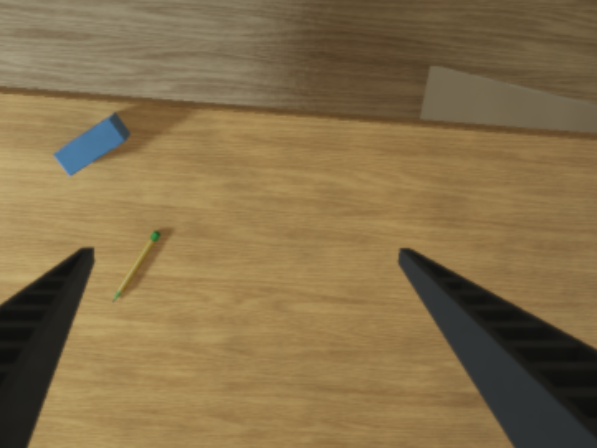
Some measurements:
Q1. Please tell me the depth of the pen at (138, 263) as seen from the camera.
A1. Estimated at 482 mm.

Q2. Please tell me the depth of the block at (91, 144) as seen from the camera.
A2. Estimated at 412 mm.

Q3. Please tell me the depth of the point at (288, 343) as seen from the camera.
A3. Estimated at 549 mm.

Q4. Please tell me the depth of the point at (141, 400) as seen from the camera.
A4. Estimated at 550 mm.

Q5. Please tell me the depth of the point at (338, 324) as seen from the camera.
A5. Estimated at 549 mm.

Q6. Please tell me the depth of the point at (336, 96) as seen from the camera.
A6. Estimated at 1099 mm.

